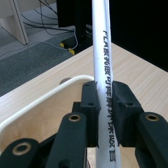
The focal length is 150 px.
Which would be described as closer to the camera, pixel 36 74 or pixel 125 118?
pixel 125 118

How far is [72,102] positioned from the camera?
246 mm

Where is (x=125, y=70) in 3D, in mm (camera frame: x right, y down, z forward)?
(126, -41, 453)

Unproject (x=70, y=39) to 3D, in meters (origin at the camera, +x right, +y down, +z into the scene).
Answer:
(-0.143, -0.475, 1.634)

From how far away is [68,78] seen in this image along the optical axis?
16.99 inches

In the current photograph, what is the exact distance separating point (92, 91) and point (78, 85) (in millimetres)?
142

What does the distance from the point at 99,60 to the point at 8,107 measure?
32.4 cm

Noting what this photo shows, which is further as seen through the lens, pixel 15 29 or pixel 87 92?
pixel 15 29

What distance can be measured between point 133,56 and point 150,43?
1.482ft

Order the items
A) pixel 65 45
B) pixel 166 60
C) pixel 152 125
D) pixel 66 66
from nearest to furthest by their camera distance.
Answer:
1. pixel 152 125
2. pixel 66 66
3. pixel 166 60
4. pixel 65 45

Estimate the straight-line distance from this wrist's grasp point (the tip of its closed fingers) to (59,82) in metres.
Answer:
0.320

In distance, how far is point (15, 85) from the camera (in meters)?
1.258

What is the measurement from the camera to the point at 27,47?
1600 mm

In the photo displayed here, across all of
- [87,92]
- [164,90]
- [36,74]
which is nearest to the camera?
[87,92]

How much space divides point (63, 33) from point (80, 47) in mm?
358

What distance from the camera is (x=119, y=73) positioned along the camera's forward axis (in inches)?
17.48

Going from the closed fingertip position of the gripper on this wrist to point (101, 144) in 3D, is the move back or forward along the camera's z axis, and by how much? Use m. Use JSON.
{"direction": "back", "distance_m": 0.023}

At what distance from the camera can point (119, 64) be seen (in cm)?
47.0

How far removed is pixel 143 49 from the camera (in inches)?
36.17

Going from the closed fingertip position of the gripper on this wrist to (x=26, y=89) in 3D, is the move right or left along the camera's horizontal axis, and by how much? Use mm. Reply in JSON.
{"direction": "left", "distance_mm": 166}

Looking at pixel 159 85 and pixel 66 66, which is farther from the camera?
pixel 66 66

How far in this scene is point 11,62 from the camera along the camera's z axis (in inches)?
56.74

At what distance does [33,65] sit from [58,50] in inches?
11.73

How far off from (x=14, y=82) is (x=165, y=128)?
1.360 meters

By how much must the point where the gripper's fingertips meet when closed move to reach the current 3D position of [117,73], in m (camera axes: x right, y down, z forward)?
(0.085, -0.040, 0.332)

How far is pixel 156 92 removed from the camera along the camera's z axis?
1.300 ft

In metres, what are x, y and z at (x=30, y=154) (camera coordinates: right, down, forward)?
(-0.019, 0.026, 0.056)
